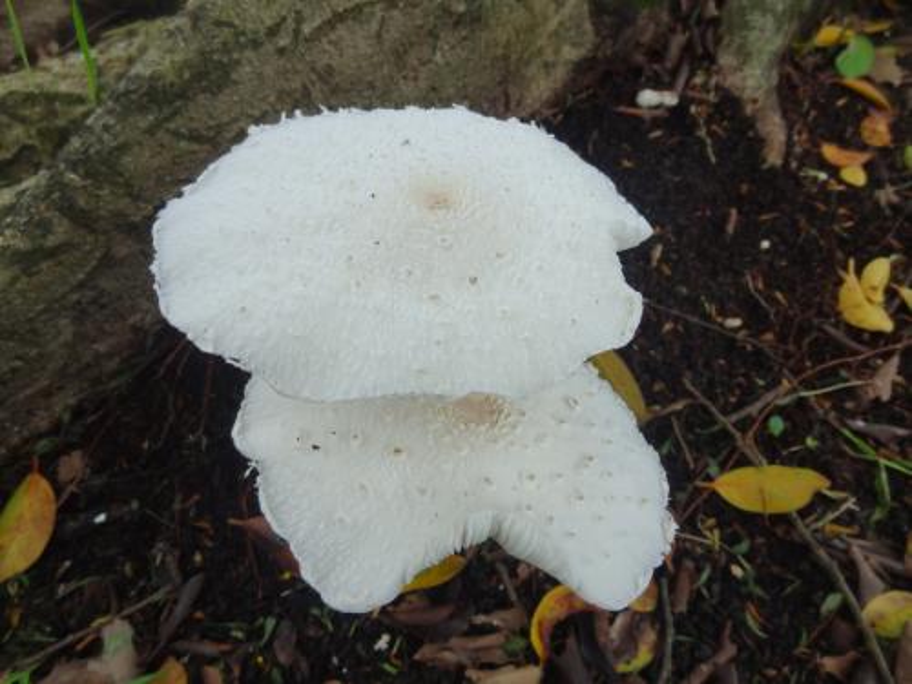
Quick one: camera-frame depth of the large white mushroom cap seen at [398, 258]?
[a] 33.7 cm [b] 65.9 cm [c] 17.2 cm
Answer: a
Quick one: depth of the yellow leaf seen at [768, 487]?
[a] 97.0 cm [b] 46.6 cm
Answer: b
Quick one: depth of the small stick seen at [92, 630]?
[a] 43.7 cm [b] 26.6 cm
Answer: a
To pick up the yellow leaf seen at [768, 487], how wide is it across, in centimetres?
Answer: 2.1 cm.
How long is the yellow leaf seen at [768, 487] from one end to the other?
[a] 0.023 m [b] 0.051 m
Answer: b
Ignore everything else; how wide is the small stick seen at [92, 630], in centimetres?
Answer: 0.4 cm.
